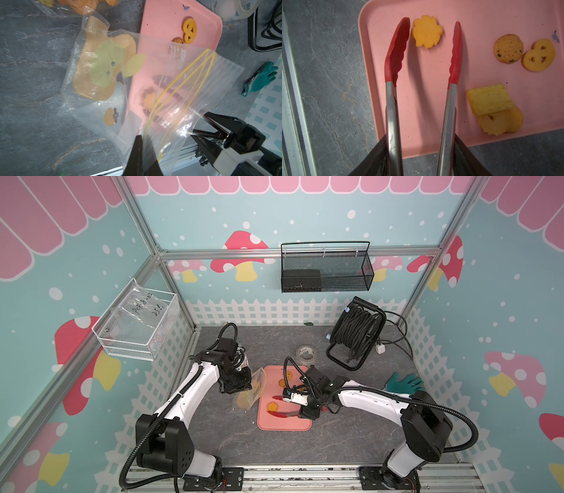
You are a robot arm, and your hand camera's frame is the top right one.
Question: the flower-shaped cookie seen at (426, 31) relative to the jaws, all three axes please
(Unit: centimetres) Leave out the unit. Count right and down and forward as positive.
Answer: (+0.7, -8.9, +9.5)

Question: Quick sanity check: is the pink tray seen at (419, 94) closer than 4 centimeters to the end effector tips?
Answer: Nope

